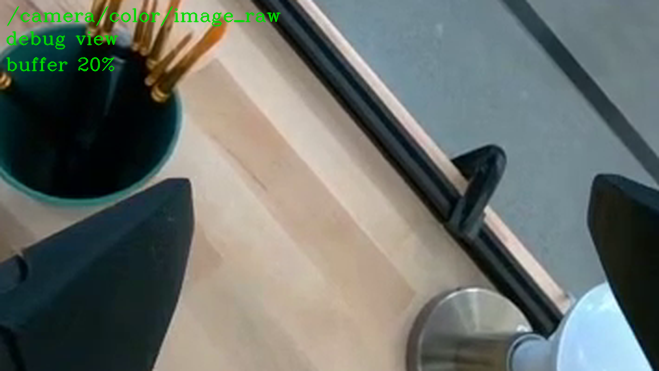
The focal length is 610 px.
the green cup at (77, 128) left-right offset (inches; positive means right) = -6.2
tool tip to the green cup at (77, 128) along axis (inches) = 7.9
